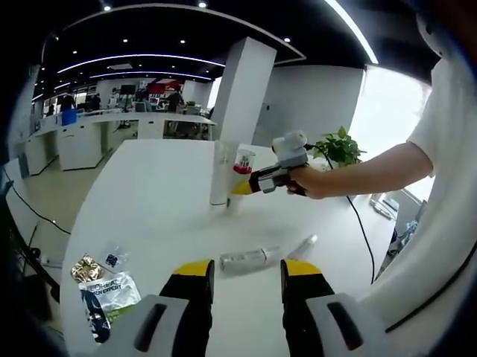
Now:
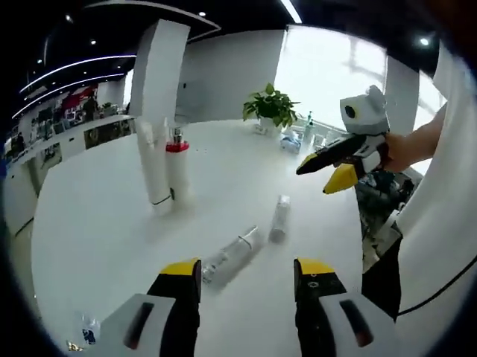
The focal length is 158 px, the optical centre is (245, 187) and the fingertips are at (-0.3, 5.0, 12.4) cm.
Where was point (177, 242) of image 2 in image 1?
[216, 235]
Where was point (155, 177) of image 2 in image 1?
[218, 186]
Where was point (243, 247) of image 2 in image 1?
[260, 258]
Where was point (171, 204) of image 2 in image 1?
[224, 209]
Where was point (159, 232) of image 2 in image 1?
[205, 226]
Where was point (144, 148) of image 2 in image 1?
[217, 161]
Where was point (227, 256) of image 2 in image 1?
[246, 258]
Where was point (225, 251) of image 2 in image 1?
[246, 253]
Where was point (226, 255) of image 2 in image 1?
[246, 257]
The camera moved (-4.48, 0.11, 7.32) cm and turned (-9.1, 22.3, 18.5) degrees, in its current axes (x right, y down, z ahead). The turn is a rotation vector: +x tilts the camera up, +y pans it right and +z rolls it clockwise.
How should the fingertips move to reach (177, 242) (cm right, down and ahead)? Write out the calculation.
Same point in image 1: (216, 235)
Lens distortion: too large to triangulate
Depth by eye ~ 22.7 cm
Right of the camera ~ -11.0 cm
Down from the camera ~ 8.9 cm
Offset = (right, down, depth) - fingertips = (-11.0, 8.9, 22.7) - (-0.3, 5.0, 12.4) = (-10.7, 3.9, 10.3) cm
Between the fingers? no
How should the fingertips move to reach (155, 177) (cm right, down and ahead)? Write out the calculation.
Same point in image 1: (218, 186)
Lens distortion: too large to triangulate
Depth by eye ~ 24.3 cm
Right of the camera ~ -15.7 cm
Down from the camera ~ -1.9 cm
Offset = (right, down, depth) - fingertips = (-15.7, -1.9, 24.3) - (-0.3, 5.0, 12.4) = (-15.4, -6.9, 11.9) cm
Between the fingers? no
